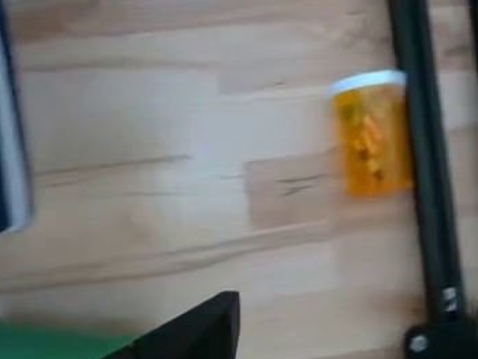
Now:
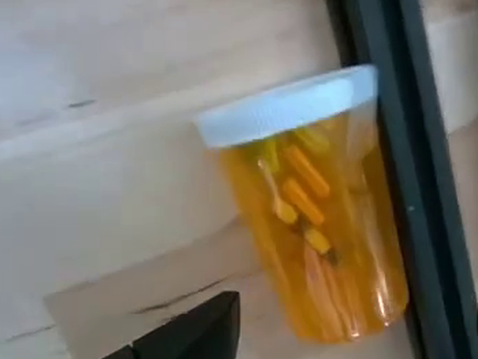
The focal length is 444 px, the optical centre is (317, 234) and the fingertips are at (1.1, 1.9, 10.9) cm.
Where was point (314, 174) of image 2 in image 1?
[375, 128]
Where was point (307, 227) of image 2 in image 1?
[368, 155]
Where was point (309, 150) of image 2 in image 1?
[373, 117]
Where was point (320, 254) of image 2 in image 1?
[372, 172]
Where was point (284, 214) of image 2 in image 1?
[358, 147]
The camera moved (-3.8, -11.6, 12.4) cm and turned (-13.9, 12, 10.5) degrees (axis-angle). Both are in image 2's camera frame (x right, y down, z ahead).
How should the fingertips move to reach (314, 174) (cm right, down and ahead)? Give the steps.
Match in image 1: (375, 128)
Lens distortion: small
With the camera's turn undone = (375, 128) rotated by (13.9, -12, -10.5) degrees = (250, 4)
Shift in y = 4 - 174 = -170 px
Pixels from centre = 4 - 234 = -230 px
Depth = (focal length × move down - pixels from centre × move ahead) / shift = (444 × (-11.6) - (-230) × 12.4) / (-170) = (-5150.4 - (-2852)) / (-170) = -2298.4 / (-170) = 13.5 cm
Right of the camera = (x - centre x) × depth / focal length = (314 - 317) × 13.5 / 444 = -0.1 cm
Down from the camera = (y - centre y) × depth / focal length = (174 - 234) × 13.5 / 444 = -1.8 cm
Offset = (right, down, depth) - fingertips = (-0.1, -1.8, 13.5) - (1.1, 1.9, 10.9) = (-1.2, -3.7, 2.6) cm
Between the fingers? no
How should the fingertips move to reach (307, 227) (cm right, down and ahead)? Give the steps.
Match in image 1: (368, 155)
Lens distortion: small
With the camera's turn undone = (368, 155) rotated by (13.9, -12, -10.5) degrees = (248, 36)
Shift in y = 36 - 227 = -191 px
Pixels from centre = 36 - 234 = -198 px
Depth = (focal length × move down - pixels from centre × move ahead) / shift = (444 × (-11.6) - (-198) × 12.4) / (-191) = (-5150.4 - (-2455.2)) / (-191) = -2695.2 / (-191) = 14.1 cm
Right of the camera = (x - centre x) × depth / focal length = (307 - 317) × 14.1 / 444 = -0.3 cm
Down from the camera = (y - centre y) × depth / focal length = (227 - 234) × 14.1 / 444 = -0.2 cm
Offset = (right, down, depth) - fingertips = (-0.3, -0.2, 14.1) - (1.1, 1.9, 10.9) = (-1.4, -2.1, 3.2) cm
Between the fingers? no
